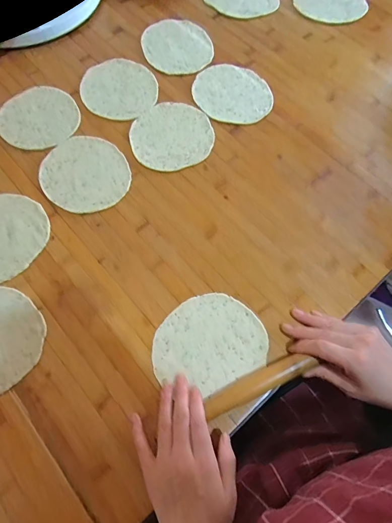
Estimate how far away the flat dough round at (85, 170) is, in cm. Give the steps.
Endpoints: (38, 174), (131, 174)
True span ≈ 14.0 cm
Span in pixels = 131 − 38 = 93 px
Focal length ≈ 330 px
Distance from the camera = focal length × true span ÷ span in pixels = 330 × 14.0 ÷ 93 = 49.7 cm
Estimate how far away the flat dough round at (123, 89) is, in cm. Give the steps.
Endpoints: (79, 89), (158, 89)
True span ≈ 13.3 cm
Span in pixels = 158 − 79 = 79 px
Distance from the camera = focal length × true span ÷ span in pixels = 330 × 13.3 ÷ 79 = 55.6 cm
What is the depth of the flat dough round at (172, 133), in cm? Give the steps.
Endpoints: (128, 137), (215, 137)
True span ≈ 13.8 cm
Span in pixels = 215 − 128 = 87 px
Distance from the camera = focal length × true span ÷ span in pixels = 330 × 13.8 ÷ 87 = 52.3 cm
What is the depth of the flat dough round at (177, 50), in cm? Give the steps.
Endpoints: (140, 46), (213, 46)
True span ≈ 13.2 cm
Span in pixels = 213 − 140 = 73 px
Distance from the camera = focal length × true span ÷ span in pixels = 330 × 13.2 ÷ 73 = 59.7 cm
